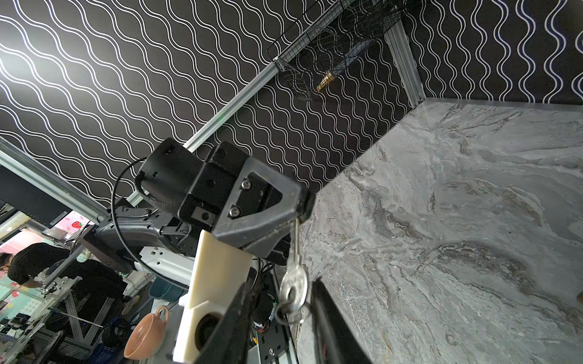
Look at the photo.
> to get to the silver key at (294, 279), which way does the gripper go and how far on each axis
0.3 in right / 0.5 in up / 0.1 in back.
